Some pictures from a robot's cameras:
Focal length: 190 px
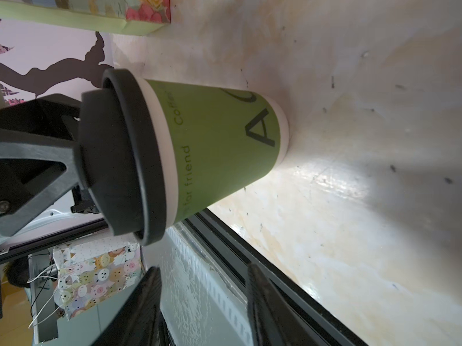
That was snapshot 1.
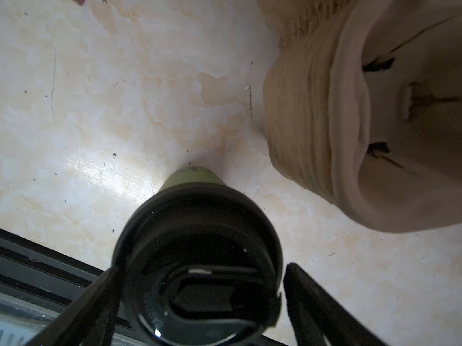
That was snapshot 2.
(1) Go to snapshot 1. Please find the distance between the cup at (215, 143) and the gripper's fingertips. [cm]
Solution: Approximately 6.1 cm.
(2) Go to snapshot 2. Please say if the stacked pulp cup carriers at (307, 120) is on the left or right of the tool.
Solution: Right.
